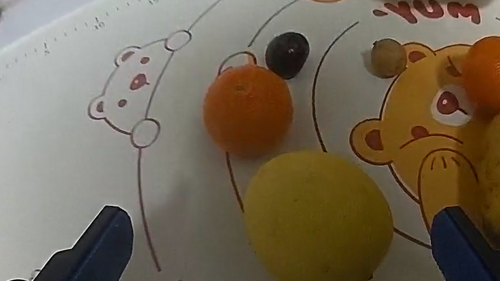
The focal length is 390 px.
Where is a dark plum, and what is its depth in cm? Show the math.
Location: (287, 54)
Edge pixels: (267, 44), (305, 62)
Span in pixels = √((305 - 267)² + (62 - 44)²) = 42 px
True span ≈ 2.5 cm
Depth = focal length · true span / span in pixels = 390 · 2.5 / 42 = 23.2 cm
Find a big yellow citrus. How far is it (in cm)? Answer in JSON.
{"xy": [318, 221], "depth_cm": 12.9}
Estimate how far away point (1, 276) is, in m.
0.158
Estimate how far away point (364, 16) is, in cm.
27.5
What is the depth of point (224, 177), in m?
0.197
